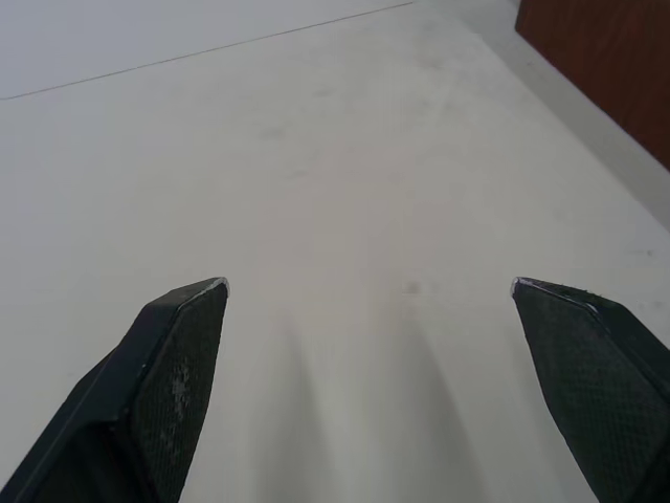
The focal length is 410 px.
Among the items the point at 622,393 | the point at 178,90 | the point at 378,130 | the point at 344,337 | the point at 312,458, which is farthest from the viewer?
the point at 178,90

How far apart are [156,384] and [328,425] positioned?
0.079 m

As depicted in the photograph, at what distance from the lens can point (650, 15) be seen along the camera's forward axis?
0.521 feet

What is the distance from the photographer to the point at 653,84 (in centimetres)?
16.6

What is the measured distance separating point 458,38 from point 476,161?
0.105 metres

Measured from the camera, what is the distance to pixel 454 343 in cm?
13.7

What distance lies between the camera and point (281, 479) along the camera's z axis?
0.393 ft

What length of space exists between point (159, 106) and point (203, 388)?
21.2cm

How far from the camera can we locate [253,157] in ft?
0.674

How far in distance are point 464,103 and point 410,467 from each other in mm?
172

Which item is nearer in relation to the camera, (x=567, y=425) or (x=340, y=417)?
(x=567, y=425)

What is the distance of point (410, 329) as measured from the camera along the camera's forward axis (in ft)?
0.468

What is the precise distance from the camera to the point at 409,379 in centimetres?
13.3

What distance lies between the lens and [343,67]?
241 mm

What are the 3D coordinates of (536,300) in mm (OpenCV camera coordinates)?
(43, 10, 88)

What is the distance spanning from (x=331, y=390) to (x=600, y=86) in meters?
0.186

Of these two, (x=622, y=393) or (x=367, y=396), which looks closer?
(x=622, y=393)

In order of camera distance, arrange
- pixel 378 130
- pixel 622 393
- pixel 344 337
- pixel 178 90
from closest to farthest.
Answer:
pixel 622 393
pixel 344 337
pixel 378 130
pixel 178 90

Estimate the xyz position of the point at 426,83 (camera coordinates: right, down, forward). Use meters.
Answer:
(0.049, -0.092, 0.224)

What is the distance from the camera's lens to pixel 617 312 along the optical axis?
7.1cm

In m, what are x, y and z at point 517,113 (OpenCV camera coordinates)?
(0.089, -0.068, 0.202)

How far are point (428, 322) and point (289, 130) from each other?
0.126 meters

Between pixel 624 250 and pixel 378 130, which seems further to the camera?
pixel 378 130
